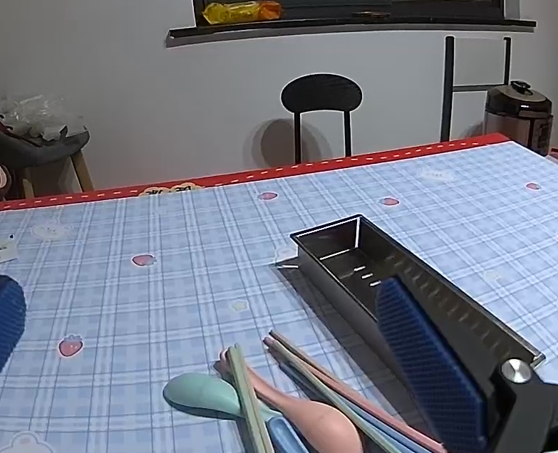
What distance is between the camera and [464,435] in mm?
73

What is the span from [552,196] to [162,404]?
2.090 ft

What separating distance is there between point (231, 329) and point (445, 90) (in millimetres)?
1537

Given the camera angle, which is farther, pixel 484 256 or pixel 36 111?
pixel 36 111

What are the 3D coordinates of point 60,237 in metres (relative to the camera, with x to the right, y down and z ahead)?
(-0.302, 0.022, 0.562)

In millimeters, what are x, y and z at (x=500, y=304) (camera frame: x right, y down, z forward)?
(239, 90, 425)

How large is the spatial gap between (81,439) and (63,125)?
0.987m

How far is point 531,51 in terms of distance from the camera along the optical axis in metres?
1.678

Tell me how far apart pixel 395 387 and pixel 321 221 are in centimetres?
29.1

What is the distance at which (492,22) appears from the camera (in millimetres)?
1551

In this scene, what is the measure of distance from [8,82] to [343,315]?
1281 mm

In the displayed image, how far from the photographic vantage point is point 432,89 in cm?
160.9

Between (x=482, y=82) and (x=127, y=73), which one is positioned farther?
(x=482, y=82)

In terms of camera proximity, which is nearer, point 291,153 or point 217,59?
point 217,59

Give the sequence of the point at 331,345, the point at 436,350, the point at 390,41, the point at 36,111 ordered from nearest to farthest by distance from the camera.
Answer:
the point at 436,350 → the point at 331,345 → the point at 36,111 → the point at 390,41

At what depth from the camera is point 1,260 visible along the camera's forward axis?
1.638 ft

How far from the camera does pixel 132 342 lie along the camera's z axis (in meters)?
0.396

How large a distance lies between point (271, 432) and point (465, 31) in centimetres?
171.1

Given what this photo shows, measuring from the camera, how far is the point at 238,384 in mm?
336

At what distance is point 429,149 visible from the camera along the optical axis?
0.816 meters

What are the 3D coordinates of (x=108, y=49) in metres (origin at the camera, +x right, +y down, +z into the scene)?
(-0.522, -0.546, 1.211)

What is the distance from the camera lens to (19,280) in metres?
0.466

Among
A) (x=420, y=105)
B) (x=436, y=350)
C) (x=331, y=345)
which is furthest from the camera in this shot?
(x=420, y=105)
